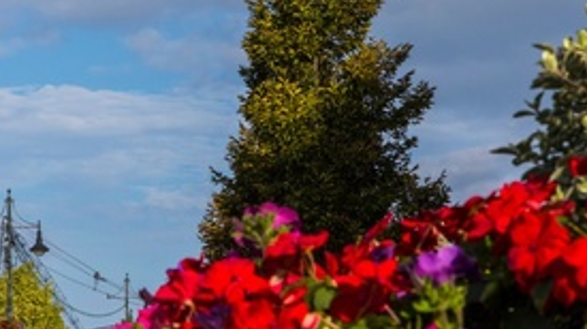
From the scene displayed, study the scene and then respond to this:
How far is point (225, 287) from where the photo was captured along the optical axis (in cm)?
402

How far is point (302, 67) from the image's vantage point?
41115mm

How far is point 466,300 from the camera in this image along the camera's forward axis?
376cm

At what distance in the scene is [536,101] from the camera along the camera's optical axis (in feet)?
20.5

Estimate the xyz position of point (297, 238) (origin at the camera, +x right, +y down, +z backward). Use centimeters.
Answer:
(1, 17, -447)

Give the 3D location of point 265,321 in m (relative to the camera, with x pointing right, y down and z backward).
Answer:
(-0.06, 0.31, -3.84)

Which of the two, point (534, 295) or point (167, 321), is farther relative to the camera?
point (167, 321)

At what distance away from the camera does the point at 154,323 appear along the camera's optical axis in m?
4.35

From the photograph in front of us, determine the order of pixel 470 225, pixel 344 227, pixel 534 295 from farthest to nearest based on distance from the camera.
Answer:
pixel 344 227, pixel 470 225, pixel 534 295

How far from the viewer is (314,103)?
131 ft

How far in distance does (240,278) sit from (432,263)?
430 mm

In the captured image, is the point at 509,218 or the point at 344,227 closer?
the point at 509,218

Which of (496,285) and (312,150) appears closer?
(496,285)

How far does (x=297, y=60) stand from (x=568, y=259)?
1488 inches

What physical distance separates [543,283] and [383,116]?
3744cm

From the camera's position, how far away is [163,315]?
4377mm

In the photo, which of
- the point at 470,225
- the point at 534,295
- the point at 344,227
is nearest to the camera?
the point at 534,295

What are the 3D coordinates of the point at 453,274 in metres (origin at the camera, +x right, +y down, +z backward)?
(0.32, 0.22, -3.86)

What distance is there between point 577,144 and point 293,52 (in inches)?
1382

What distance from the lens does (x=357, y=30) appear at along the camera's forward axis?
41708 millimetres

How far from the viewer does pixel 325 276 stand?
4.26m

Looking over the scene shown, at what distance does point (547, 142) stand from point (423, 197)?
34.4 m

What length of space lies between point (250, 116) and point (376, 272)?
1432 inches
